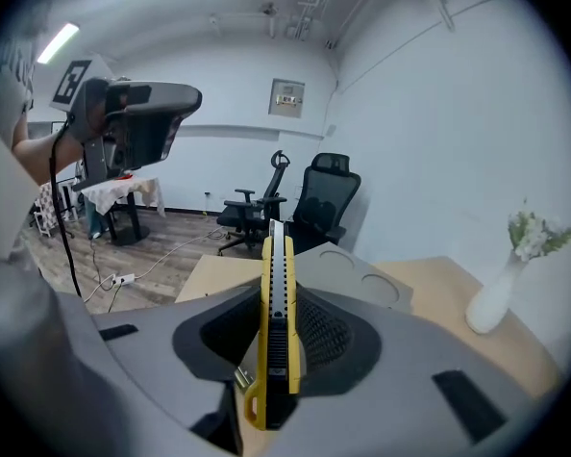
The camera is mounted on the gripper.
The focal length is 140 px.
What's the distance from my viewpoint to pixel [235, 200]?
approx. 2.32 m

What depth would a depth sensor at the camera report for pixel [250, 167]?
approx. 2.10 m

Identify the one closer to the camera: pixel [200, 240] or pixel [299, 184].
pixel [200, 240]

